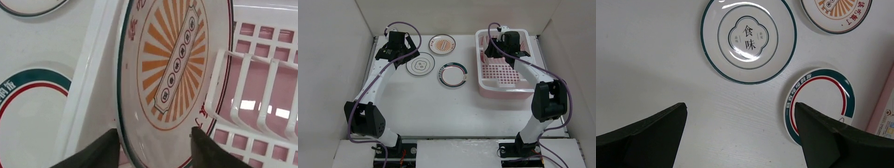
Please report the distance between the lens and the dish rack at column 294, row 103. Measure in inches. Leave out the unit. 10.0
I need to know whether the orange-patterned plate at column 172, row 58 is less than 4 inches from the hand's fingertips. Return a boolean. true
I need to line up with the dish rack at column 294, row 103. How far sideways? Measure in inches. right by 5.3
